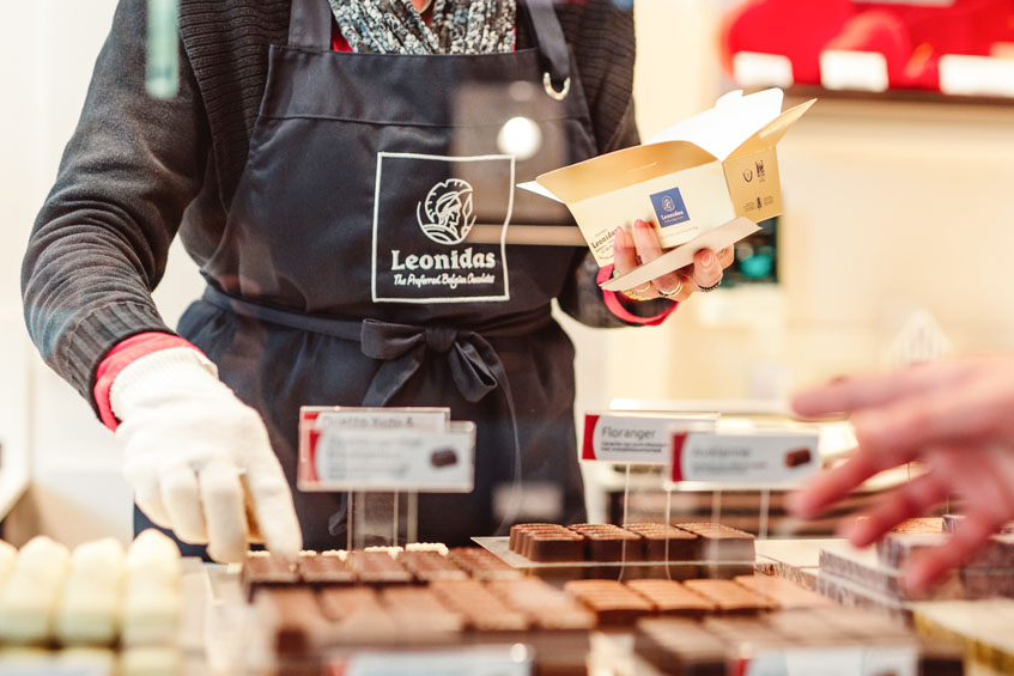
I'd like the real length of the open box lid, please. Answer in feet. 0.9 ft.
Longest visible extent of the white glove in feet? 0.7 ft.
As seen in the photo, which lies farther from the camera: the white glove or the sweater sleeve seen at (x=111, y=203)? The sweater sleeve.
